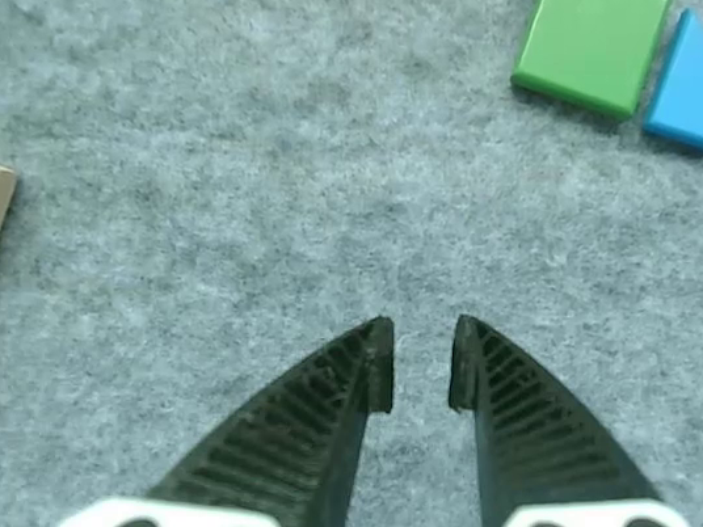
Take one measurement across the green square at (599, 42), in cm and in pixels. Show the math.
Real size ≈ 3.5 cm
Endpoints: (531, 20), (651, 60)
Apparent size = √((651 − 531)² + (60 − 20)²) = 126 px
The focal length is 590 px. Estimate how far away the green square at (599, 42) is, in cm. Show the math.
Distance from the camera = focal length × real size ÷ apparent size = 590 × 3.5 ÷ 126 = 16.4 cm
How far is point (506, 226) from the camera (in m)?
0.170
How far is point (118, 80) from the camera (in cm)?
17.4
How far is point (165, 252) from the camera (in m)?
0.171
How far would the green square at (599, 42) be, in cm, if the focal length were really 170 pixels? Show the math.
Distance from the camera = focal length × real size ÷ apparent size = 170 × 3.5 ÷ 126 = 4.7 cm
